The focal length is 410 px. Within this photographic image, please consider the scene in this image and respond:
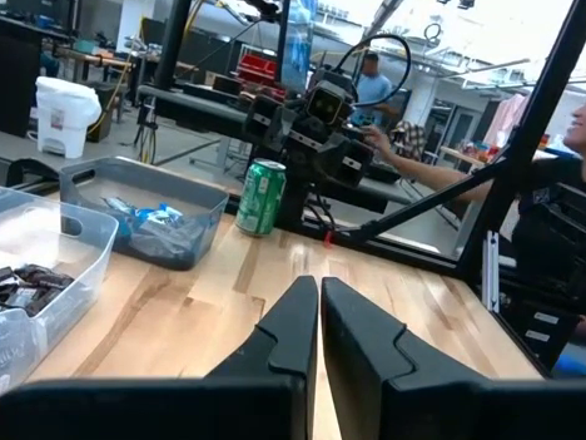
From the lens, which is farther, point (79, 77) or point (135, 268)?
point (79, 77)

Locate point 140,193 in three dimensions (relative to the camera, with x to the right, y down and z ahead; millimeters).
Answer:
(-244, -42, 644)

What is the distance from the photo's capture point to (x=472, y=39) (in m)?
4.11

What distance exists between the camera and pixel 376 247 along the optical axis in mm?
766

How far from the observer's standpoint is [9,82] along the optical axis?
11.613 feet

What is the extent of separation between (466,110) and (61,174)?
14.693 feet

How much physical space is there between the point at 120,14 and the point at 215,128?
4.12 metres

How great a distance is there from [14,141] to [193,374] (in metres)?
4.05

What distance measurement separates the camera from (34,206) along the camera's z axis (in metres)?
0.50

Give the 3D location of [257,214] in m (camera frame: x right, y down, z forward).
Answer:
(-0.059, -0.008, 0.666)

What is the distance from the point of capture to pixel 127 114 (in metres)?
4.46

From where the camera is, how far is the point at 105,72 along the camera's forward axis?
4.22m

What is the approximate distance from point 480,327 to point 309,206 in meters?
0.37

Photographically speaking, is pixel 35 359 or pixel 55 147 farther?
pixel 55 147

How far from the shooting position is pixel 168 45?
3.541 ft

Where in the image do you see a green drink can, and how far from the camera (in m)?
(259, 198), 0.658 m

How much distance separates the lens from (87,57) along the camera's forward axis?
3.98m

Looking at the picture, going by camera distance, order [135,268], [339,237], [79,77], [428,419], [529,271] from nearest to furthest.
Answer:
[428,419] → [135,268] → [339,237] → [529,271] → [79,77]
